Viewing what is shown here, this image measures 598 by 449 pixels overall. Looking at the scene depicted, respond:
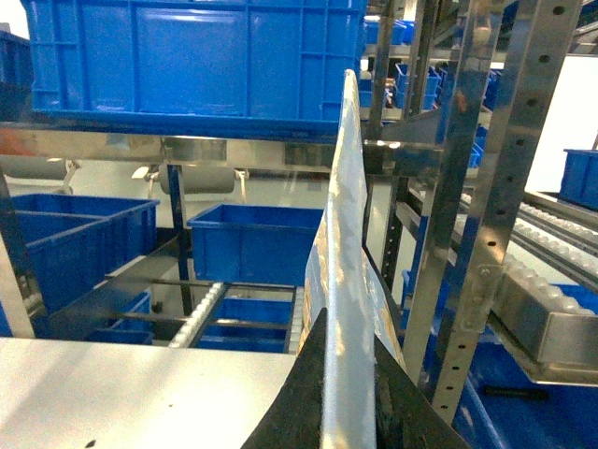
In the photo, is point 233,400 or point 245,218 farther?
point 245,218

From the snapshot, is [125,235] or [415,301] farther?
[125,235]

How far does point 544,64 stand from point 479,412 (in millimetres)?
701

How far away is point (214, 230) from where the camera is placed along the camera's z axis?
3.278ft

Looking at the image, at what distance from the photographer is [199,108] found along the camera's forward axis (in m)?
0.46

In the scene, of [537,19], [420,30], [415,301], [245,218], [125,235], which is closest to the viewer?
[537,19]

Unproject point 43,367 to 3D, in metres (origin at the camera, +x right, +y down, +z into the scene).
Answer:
(-0.396, 0.208, 0.569)

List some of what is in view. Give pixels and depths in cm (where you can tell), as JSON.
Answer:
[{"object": "flower gift bag", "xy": [345, 187]}, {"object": "white table", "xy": [122, 394], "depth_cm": 53.0}]

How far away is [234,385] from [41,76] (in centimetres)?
48.3

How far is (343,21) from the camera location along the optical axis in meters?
0.44

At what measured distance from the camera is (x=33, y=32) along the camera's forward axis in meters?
0.46

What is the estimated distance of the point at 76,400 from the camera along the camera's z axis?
518mm

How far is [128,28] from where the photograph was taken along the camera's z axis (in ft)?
1.45

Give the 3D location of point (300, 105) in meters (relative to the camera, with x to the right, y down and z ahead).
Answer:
(-0.003, -0.154, 0.456)

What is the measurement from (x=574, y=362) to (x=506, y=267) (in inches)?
7.02

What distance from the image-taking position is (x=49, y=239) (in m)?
0.76

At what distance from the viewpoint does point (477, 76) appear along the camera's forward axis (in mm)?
483

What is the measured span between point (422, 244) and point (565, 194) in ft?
2.58
